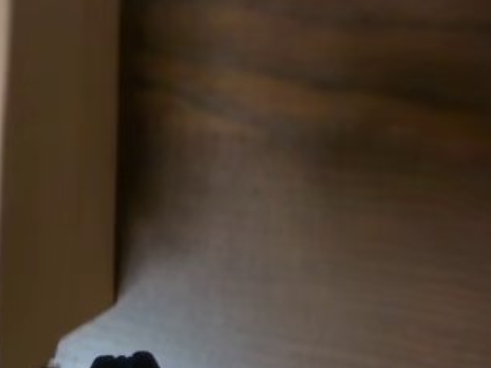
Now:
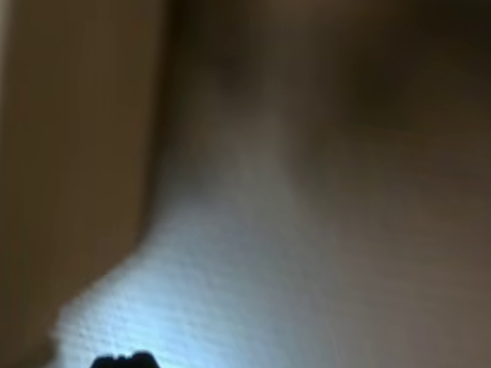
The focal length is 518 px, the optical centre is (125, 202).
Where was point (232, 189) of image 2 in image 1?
[133, 267]
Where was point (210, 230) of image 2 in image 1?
[115, 300]
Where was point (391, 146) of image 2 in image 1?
[251, 235]
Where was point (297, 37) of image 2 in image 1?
[181, 150]
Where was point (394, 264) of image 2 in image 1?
[257, 328]
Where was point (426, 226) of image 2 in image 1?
[279, 298]
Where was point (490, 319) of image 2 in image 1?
out of view
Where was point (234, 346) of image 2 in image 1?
out of view
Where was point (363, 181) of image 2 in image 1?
[231, 262]
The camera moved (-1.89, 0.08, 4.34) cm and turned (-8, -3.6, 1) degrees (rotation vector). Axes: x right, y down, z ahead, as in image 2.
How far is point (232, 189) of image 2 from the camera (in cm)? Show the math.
Match in image 1: (133, 267)
Lens distortion: small
Corrected for the turn = (133, 267) rotated by (8, 3.6, -1) degrees = (166, 194)
Shift in x = 166 - 232 = -66 px
Pixels from centre = 166 - 125 = 41 px
Depth = (focal length · move right - pixels from centre · move ahead) / shift = (518 · (-1.89) - 41 · 4.34) / (-66) = (-979.02 - 177.94) / (-66) = -1156.96 / (-66) = 17.5 cm
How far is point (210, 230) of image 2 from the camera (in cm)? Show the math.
Match in image 1: (115, 300)
Lens distortion: small
Corrected for the turn = (115, 300) rotated by (8, 3.6, -1) degrees = (149, 226)
Shift in x = 149 - 210 = -61 px
Pixels from centre = 149 - 125 = 24 px
Depth = (focal length · move right - pixels from centre · move ahead) / shift = (518 · (-1.89) - 24 · 4.34) / (-61) = (-979.02 - 104.16) / (-61) = -1083.18 / (-61) = 17.8 cm
